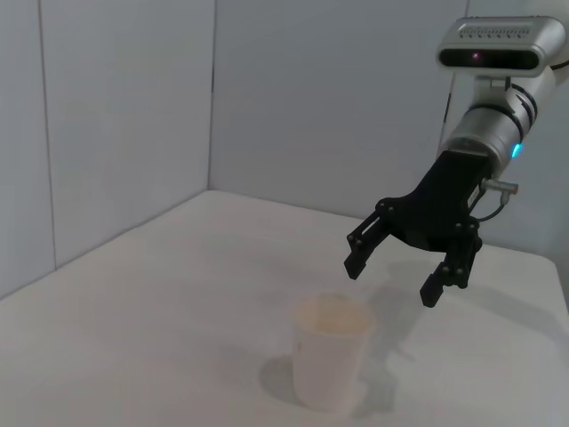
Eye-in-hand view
From one end to the other, the cup at (331, 365) is roughly 10 centimeters.
A gripper closing on the cup at (331, 365) needs an opening of about 6 centimeters.
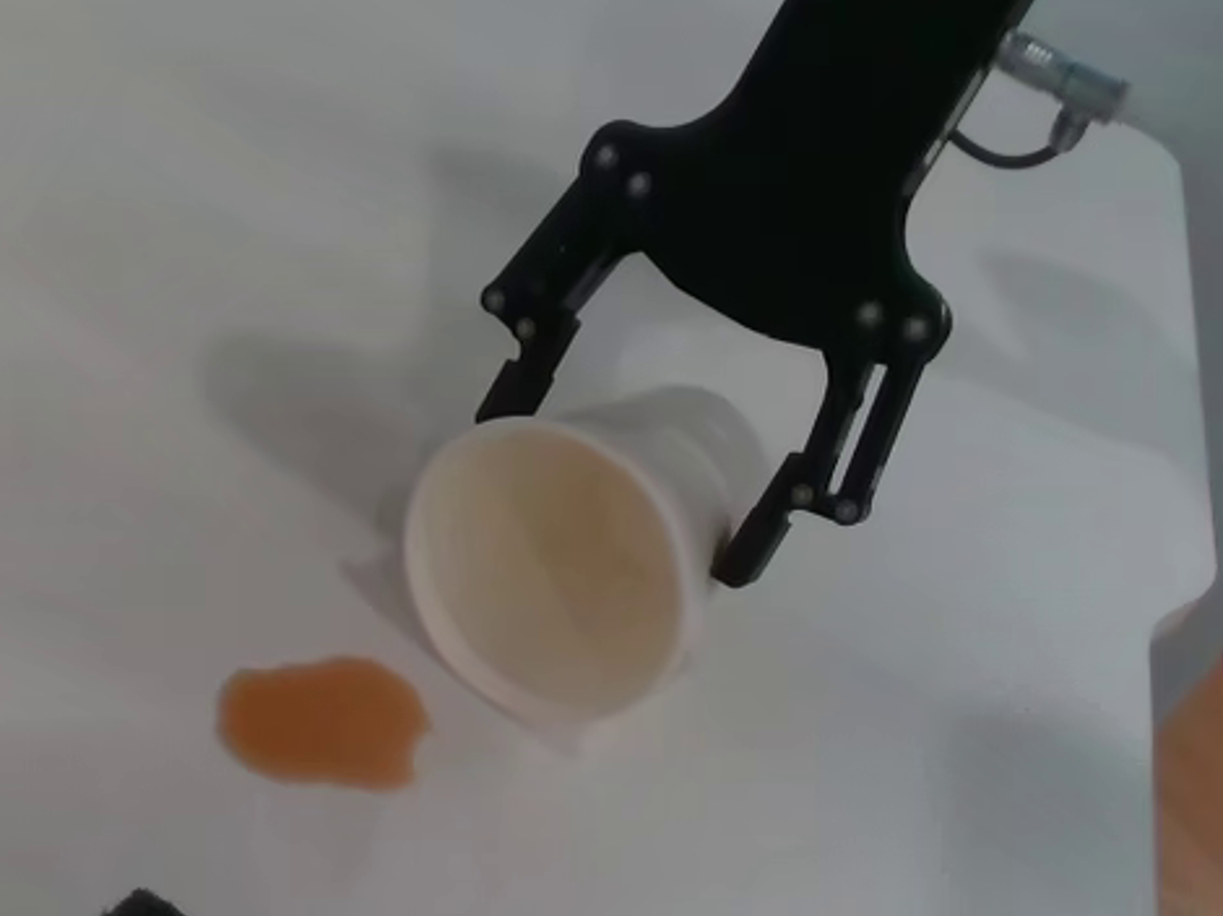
From one end to the other, the stain at (321, 722) is roughly 5 centimeters.
